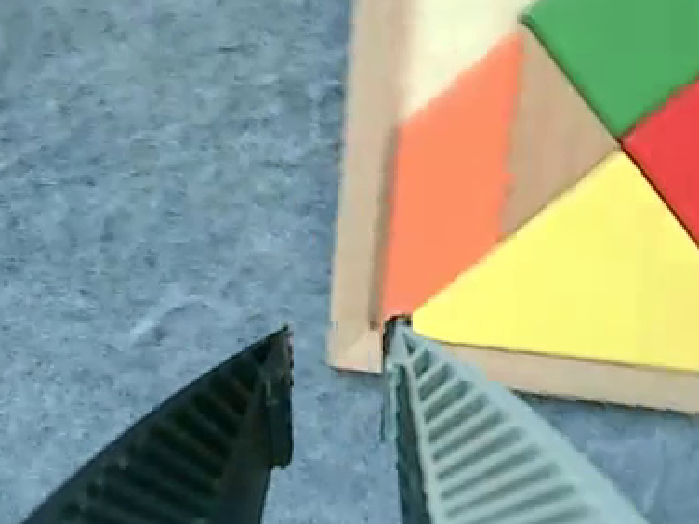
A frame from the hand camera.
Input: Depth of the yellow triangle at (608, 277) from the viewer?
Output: Maybe 0.196 m.
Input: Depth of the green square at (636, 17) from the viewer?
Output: Maybe 0.184 m.
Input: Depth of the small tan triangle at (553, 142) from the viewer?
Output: Maybe 0.192 m.
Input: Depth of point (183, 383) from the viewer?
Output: Maybe 0.215 m.
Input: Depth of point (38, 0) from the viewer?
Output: Maybe 0.197 m.
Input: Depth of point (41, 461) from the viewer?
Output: Maybe 0.219 m.
